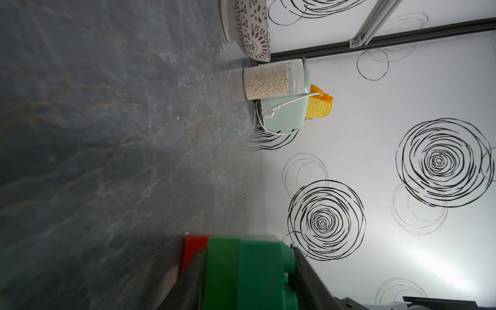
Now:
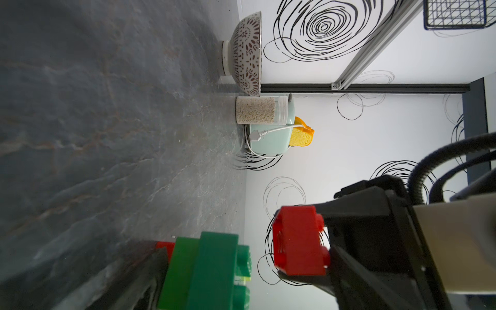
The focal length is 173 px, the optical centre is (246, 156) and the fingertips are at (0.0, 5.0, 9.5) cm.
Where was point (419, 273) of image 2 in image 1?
out of view
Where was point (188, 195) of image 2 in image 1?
[199, 182]
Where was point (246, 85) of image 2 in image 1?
[253, 48]
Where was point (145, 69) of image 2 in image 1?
[108, 11]
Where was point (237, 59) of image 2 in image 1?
[238, 15]
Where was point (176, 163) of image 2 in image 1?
[177, 146]
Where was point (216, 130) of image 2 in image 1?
[224, 106]
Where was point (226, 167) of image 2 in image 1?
[240, 148]
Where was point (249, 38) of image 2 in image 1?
out of view
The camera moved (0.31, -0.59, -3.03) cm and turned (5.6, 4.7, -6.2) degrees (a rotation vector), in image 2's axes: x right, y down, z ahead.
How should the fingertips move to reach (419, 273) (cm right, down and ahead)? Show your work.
In image 1: out of view, so can't triangulate
Depth by eye ≈ 11.2 cm
Right of the camera ≈ 11.2 cm
Down from the camera ≈ 7.1 cm
From the fingertips = (right, down, depth) - fingertips = (11.2, 7.1, 11.2) - (0.0, 5.0, 9.5) = (11.2, 2.1, 1.7) cm
Would closing now pinch that exact spot? no
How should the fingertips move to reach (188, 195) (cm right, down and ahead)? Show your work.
In image 1: (199, 182)
Lens distortion: small
With the camera's turn undone = (199, 182) rotated by (-5.6, -4.7, 6.2) degrees = (179, 194)
Disparity in x = 179 - 188 = -9 px, too small to triangulate
Depth by eye ≈ 16.3 cm
Right of the camera ≈ -5.4 cm
Down from the camera ≈ 3.4 cm
From the fingertips = (right, down, depth) - fingertips = (-5.4, 3.4, 16.3) - (0.0, 5.0, 9.5) = (-5.4, -1.6, 6.8) cm
Would closing now pinch that exact spot? no
